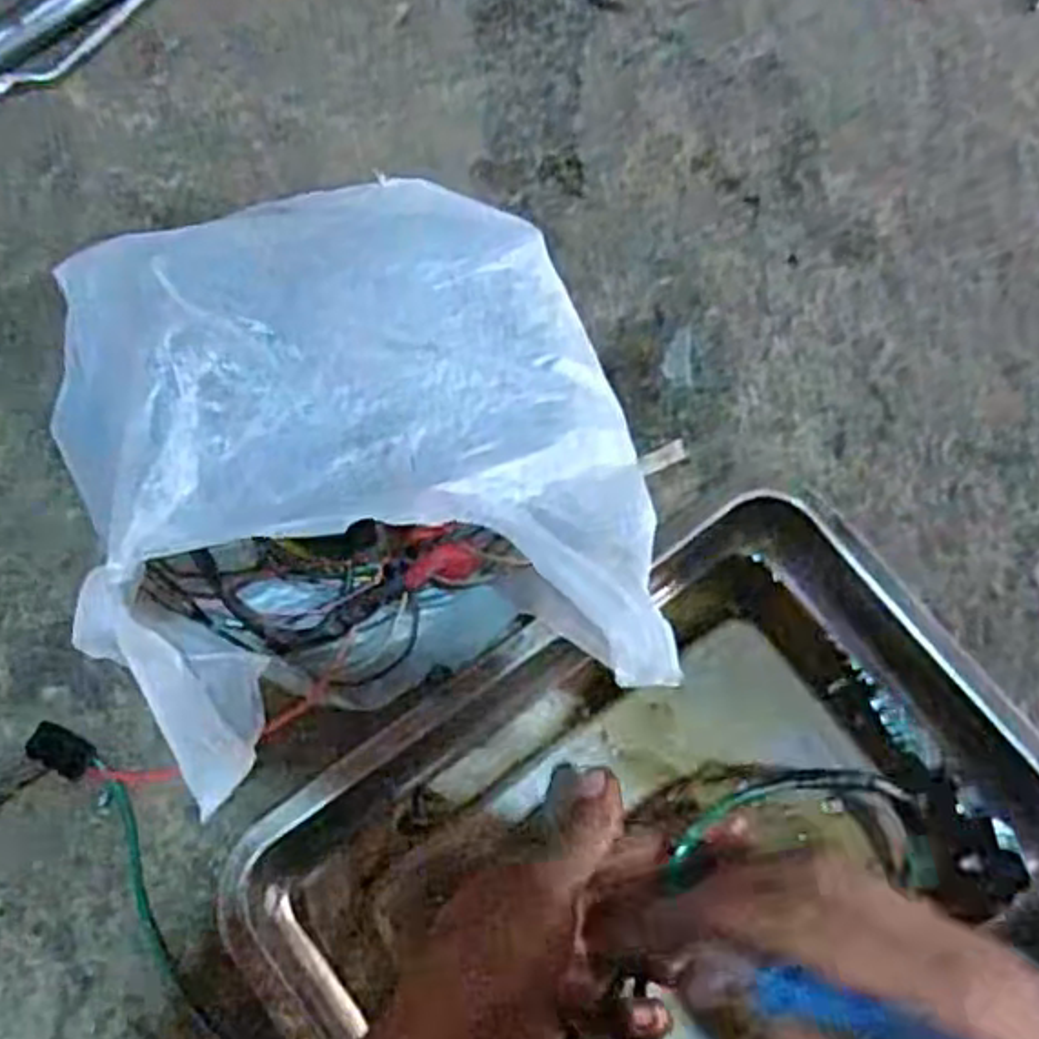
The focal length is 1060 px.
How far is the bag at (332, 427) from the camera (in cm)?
49.7
